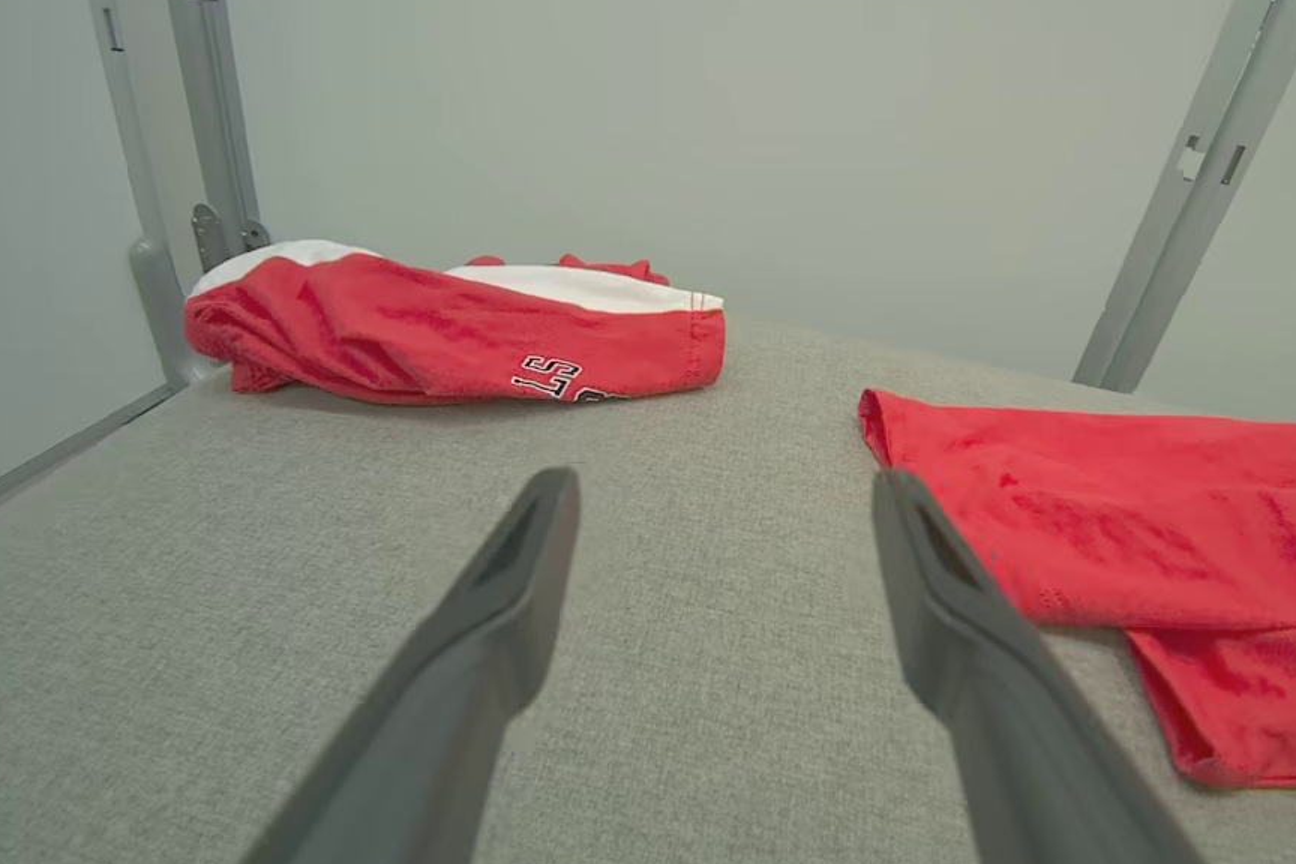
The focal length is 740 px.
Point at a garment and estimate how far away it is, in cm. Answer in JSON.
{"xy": [353, 323], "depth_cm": 31.6}
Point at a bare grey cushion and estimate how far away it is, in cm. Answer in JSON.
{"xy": [39, 735], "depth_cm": 19.4}
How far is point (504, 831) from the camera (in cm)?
19.1
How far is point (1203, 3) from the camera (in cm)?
56.8
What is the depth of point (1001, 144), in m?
0.653
